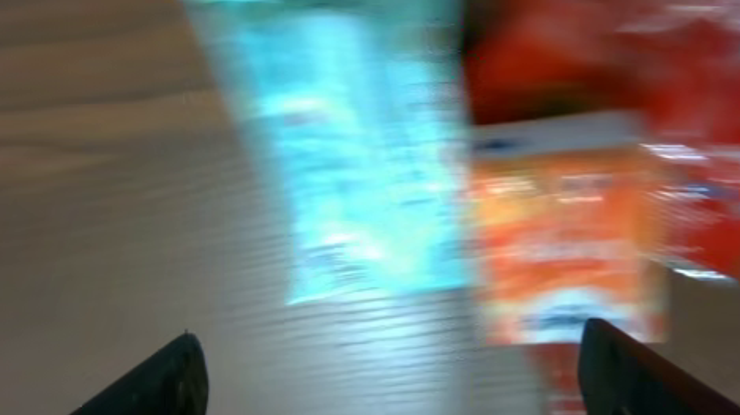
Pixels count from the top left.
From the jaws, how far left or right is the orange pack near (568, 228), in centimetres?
About 5.2 cm to the right.
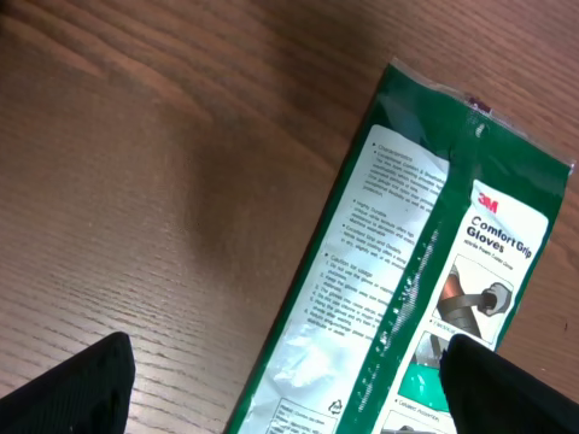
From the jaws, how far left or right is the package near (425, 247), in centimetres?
About 8.1 cm to the right.
